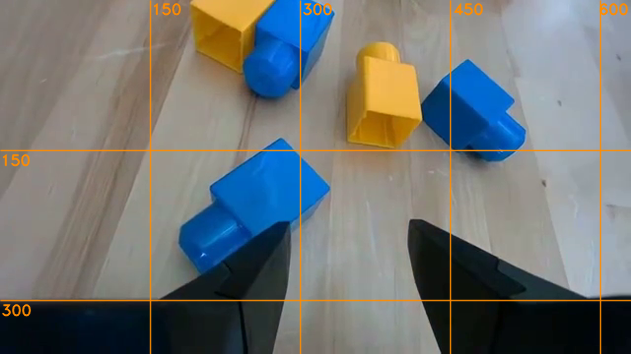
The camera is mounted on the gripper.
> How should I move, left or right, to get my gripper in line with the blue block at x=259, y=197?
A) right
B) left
B
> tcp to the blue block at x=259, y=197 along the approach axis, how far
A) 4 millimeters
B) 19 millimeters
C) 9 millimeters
B
